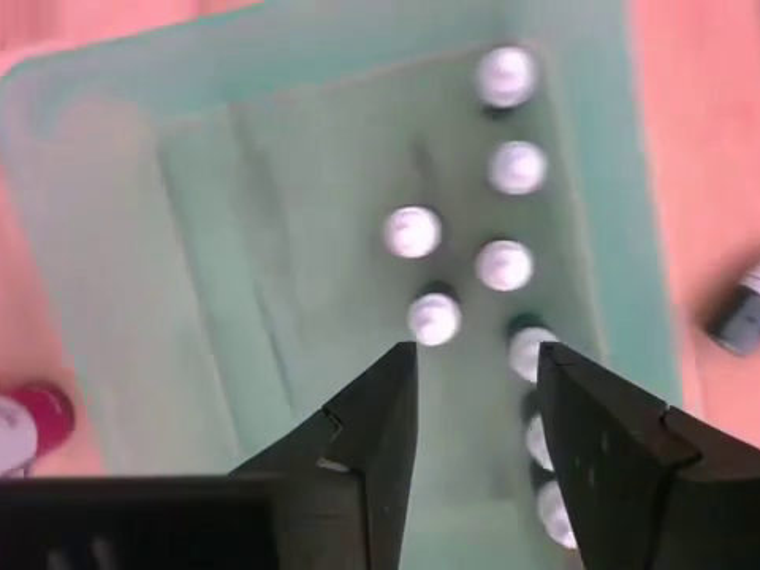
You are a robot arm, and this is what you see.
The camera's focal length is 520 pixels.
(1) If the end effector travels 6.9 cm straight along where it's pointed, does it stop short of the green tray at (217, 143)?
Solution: Yep
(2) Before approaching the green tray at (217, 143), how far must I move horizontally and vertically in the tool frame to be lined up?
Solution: Left by 10.3 cm and up by 3.5 cm
